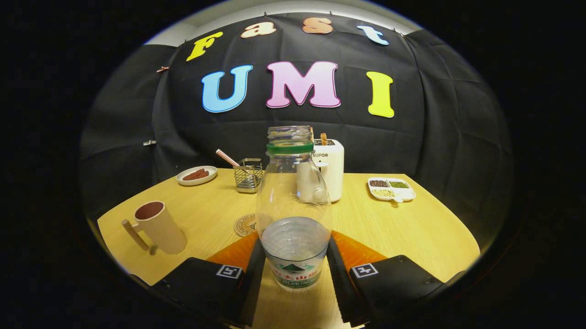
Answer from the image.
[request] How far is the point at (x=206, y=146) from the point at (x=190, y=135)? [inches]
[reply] 6.4 inches
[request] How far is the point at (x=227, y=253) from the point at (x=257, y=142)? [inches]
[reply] 26.7 inches
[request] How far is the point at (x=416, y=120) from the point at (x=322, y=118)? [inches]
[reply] 21.7 inches
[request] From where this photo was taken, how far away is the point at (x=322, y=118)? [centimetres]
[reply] 64.0 centimetres
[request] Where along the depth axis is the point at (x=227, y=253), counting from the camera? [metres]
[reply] 0.089 metres
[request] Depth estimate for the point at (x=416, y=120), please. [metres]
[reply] 0.583 metres
